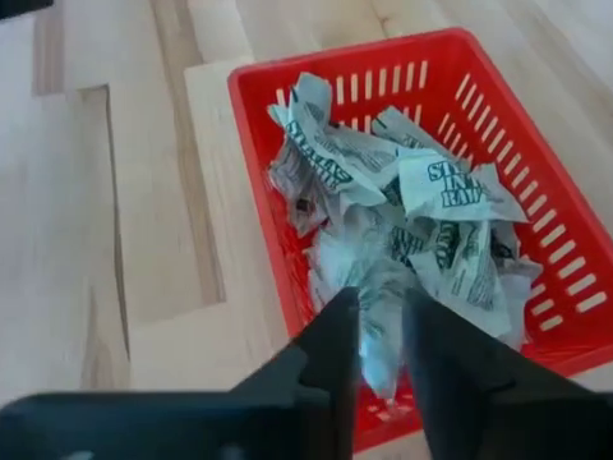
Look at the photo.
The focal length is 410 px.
Q1. For this photo, is the surface at <314, 281> or the surface at <197, 90> closer to the camera?
A1. The surface at <314, 281>

Q2. So how far is the glossy slotted red plastic tray near <571, 261> from the surface at <576, 58>? A rough figure will do. Don't use digits.
A2. One hundred eighty-eight millimetres

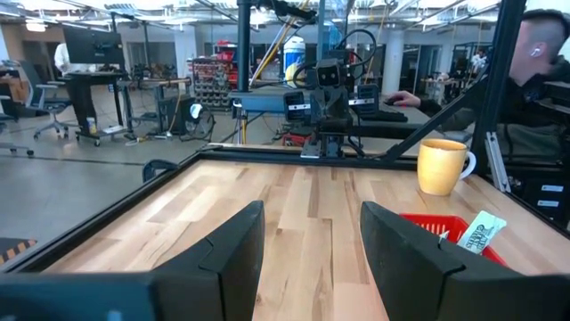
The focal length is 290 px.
Q3. For this photo, is the surface at <240, 190> or the surface at <476, 19> closer to the camera?
A3. The surface at <240, 190>

Q4. So how far is the surface at <386, 277> from the surface at <230, 209>? A rough figure will do. Don't use digits.
A4. Three hundred sixty-seven millimetres

